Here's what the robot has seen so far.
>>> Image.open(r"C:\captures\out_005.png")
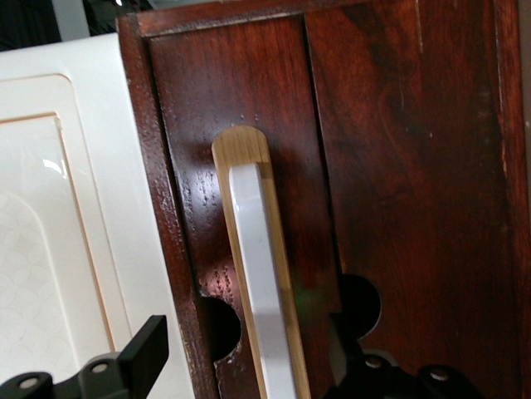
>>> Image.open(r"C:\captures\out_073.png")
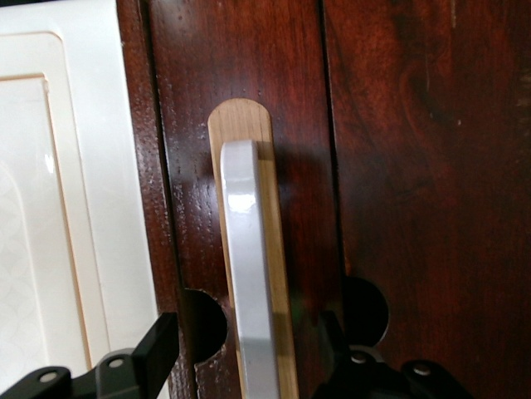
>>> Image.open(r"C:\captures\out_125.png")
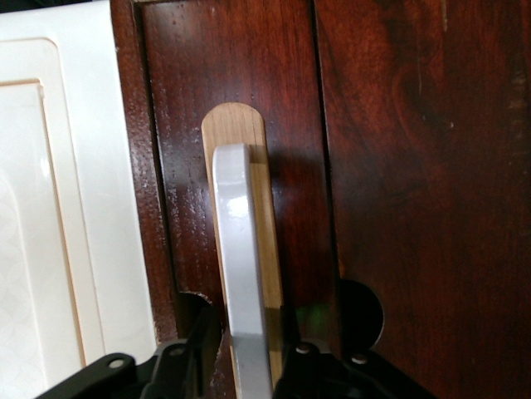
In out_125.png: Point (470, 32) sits 0.139 metres from the camera.
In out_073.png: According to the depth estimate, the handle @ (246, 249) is 0.124 metres from the camera.
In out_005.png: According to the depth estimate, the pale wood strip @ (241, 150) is 0.165 metres from the camera.
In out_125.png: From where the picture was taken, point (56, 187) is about 0.160 metres away.
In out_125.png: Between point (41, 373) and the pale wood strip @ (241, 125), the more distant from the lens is point (41, 373).
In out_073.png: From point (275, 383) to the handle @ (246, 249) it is 0.057 metres.
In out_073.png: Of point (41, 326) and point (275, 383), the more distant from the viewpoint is point (41, 326).
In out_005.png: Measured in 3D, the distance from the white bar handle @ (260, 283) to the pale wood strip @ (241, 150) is 0.067 metres.
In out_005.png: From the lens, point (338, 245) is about 0.175 metres away.
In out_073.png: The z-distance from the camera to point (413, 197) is 0.149 metres.
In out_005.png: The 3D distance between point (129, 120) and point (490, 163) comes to 0.191 metres.
